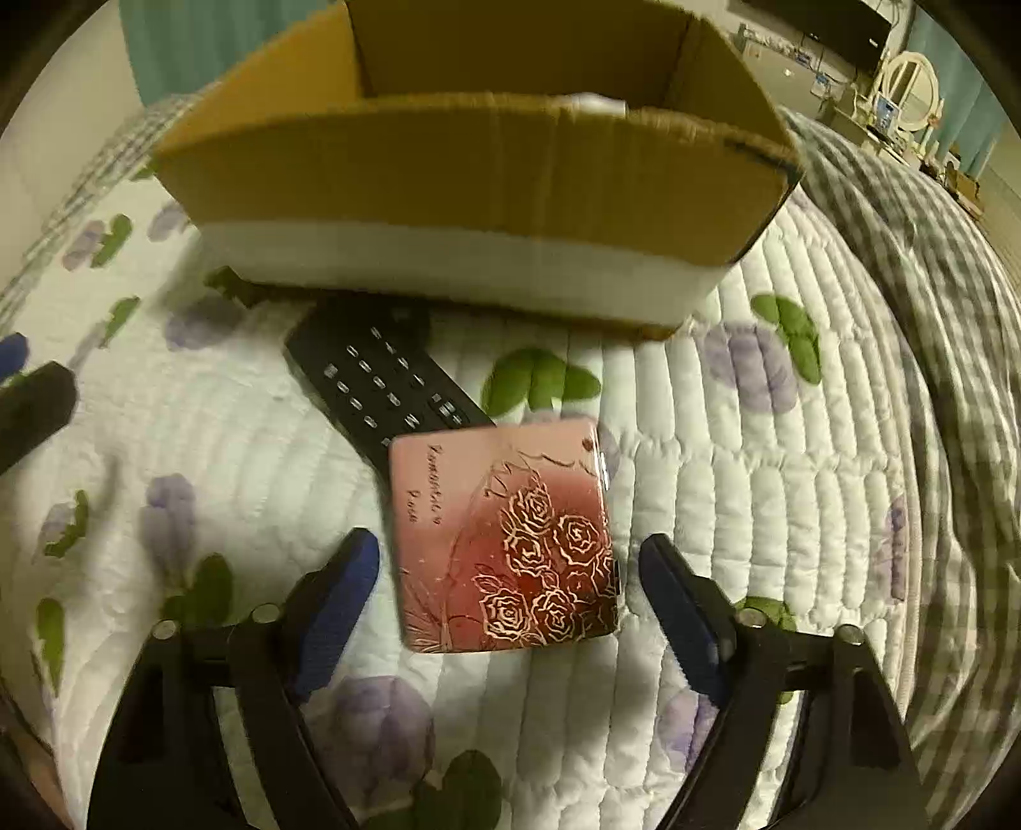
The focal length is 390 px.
1. On the screen, which way vertically is the black remote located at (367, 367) from the cardboard box located at (395, 145)? Up or down?
down
2. Judging by depth from the camera, is the black remote closer or farther than the cardboard box located at (395, 145)?
farther
3. Does the pink case located at (505, 557) come in narrower than 14 centimeters? Return a boolean.
True
4. Considering only the image's vertical axis, to reach the pink case located at (505, 557), which way does the black remote need to move?
down
